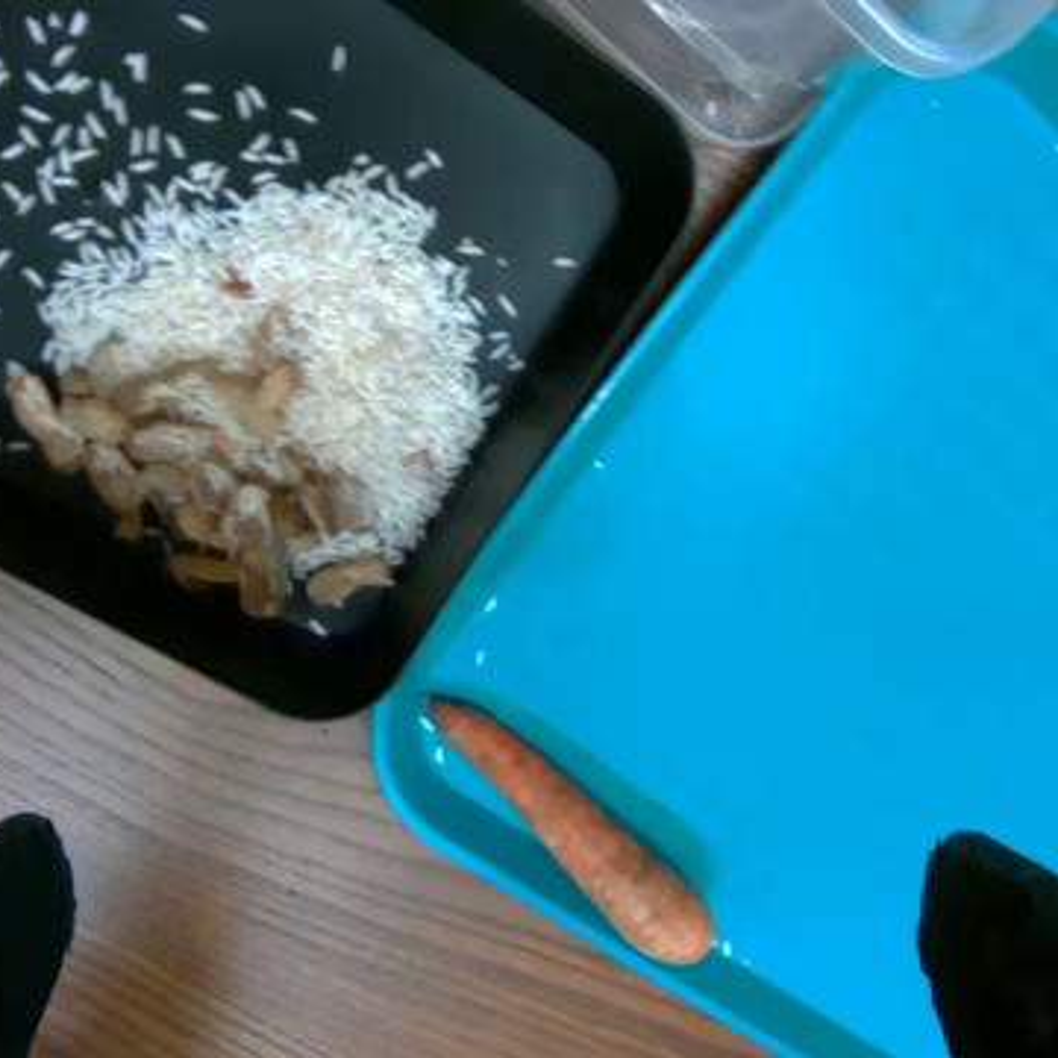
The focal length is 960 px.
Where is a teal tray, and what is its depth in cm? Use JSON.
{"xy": [956, 559], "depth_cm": 31.2}
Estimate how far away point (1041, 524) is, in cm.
31.3
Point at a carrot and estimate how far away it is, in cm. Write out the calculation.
Pixel: (650, 906)
Edges: (446, 700), (701, 956)
Span in pixels = √((701 − 446)² + (956 − 700)²) = 361 px
True span ≈ 11.7 cm
Depth = focal length × true span / span in pixels = 960 × 11.7 / 361 = 31.1 cm
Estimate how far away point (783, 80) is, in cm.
26.4
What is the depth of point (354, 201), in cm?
26.3
